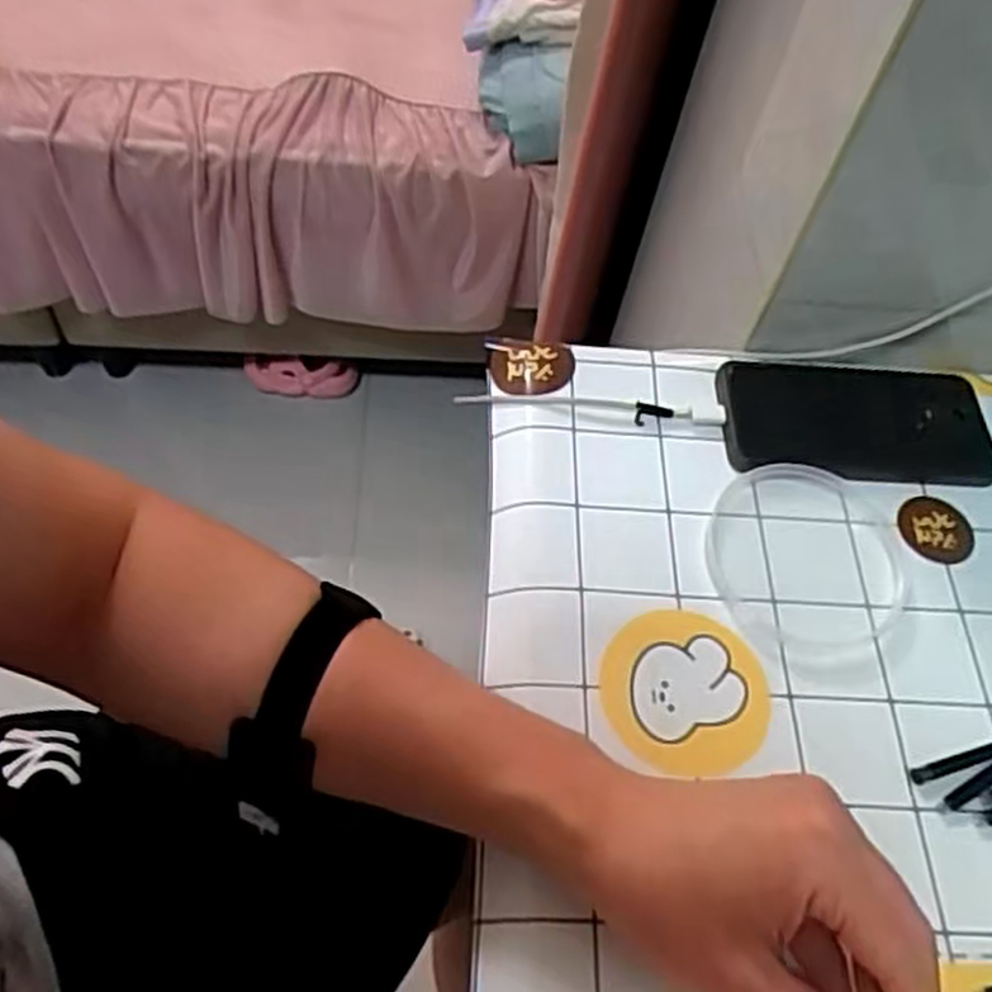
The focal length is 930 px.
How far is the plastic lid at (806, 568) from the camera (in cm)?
47.5
